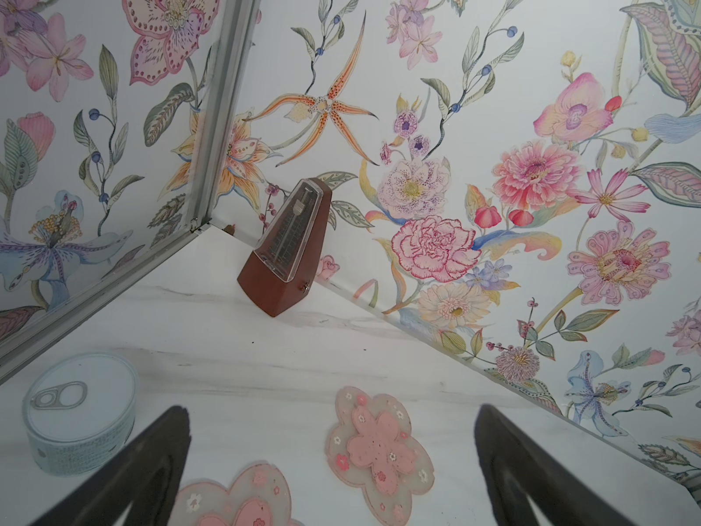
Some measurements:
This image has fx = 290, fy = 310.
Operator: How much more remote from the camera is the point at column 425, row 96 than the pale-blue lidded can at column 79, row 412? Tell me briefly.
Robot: Roughly 23.8 cm.
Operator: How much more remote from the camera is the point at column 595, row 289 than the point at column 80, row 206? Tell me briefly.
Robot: Roughly 23.0 cm.
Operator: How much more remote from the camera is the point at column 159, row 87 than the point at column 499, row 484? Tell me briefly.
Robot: Roughly 27.6 cm.
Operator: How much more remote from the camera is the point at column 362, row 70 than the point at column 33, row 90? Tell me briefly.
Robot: Roughly 22.1 cm.
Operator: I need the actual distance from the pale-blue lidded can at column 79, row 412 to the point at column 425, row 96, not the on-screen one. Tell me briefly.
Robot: approx 54.1 cm
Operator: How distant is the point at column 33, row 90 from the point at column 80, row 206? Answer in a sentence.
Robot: It comes to 13.6 cm.
